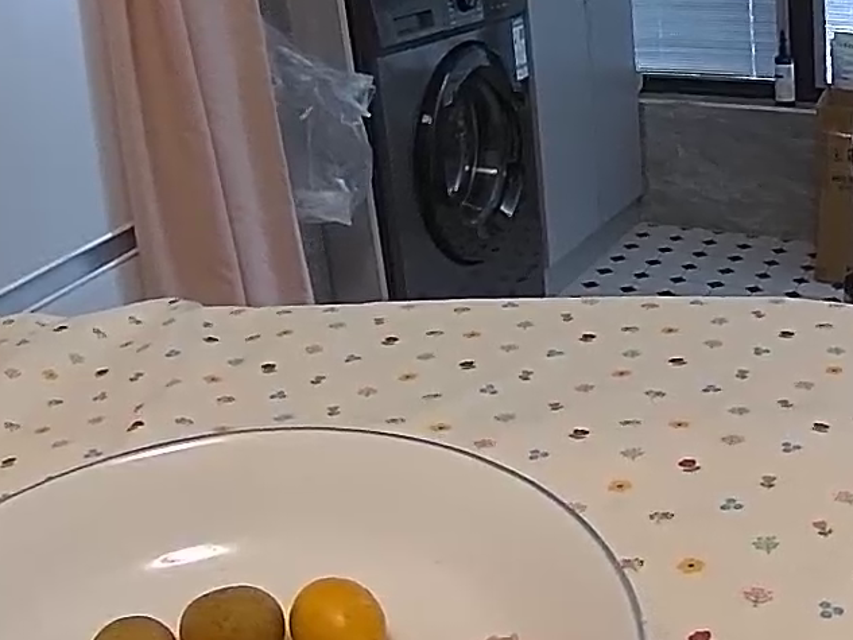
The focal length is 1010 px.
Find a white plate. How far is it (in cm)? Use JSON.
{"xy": [469, 553], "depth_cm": 26.5}
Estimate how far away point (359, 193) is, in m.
1.558
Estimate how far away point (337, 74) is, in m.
1.420
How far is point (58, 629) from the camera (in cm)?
27.3
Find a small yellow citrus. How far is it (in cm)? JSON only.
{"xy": [341, 632], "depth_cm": 24.6}
